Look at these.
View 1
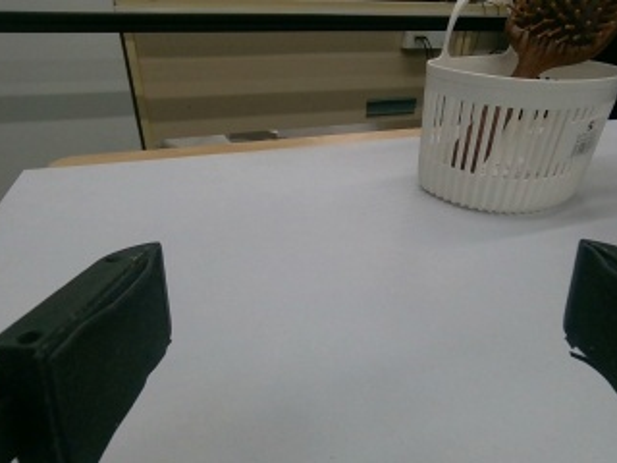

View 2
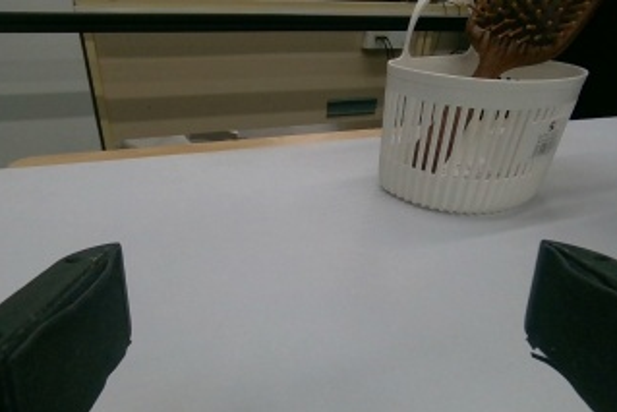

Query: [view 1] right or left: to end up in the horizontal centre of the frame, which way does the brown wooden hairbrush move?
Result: left
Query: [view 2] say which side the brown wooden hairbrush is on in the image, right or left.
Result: right
